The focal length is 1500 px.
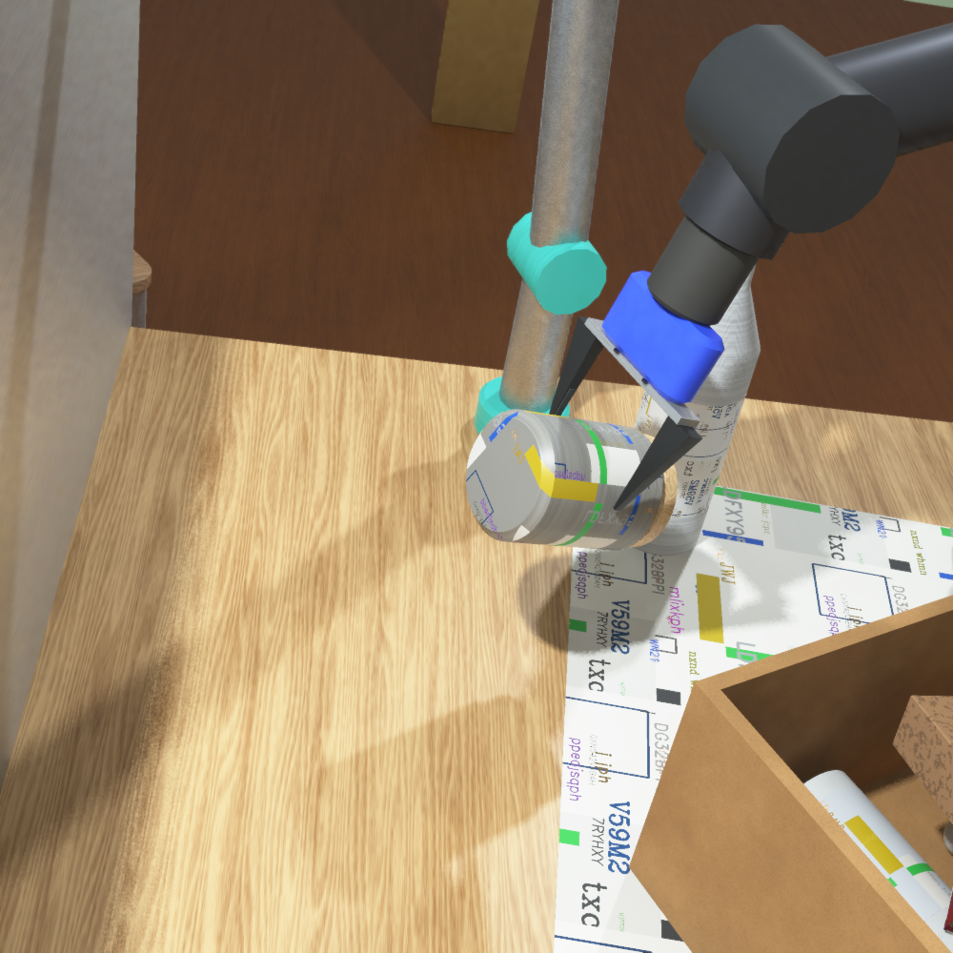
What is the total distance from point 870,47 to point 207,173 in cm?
278.4

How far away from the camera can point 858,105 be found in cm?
83.1

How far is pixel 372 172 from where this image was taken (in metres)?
3.631

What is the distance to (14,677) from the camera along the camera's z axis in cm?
93.2

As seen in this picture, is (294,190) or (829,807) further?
(294,190)

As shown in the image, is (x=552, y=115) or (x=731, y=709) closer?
(x=731, y=709)

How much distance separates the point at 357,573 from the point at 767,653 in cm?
31.9

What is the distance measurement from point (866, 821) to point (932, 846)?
0.356 feet

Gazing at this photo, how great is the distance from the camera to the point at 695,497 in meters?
1.182

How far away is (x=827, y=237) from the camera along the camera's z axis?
3.756 metres

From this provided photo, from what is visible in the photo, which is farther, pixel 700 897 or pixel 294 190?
pixel 294 190

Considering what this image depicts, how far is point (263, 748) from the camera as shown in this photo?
98.7 cm

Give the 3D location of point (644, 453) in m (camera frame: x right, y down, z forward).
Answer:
(0.112, -0.015, 0.992)

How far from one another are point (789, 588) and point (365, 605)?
13.74 inches

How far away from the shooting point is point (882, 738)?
3.320 feet

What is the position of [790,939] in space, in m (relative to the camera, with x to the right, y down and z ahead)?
(0.174, 0.256, 0.826)

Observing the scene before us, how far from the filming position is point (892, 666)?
0.952m

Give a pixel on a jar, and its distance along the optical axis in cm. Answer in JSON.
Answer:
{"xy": [564, 482], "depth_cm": 93.7}
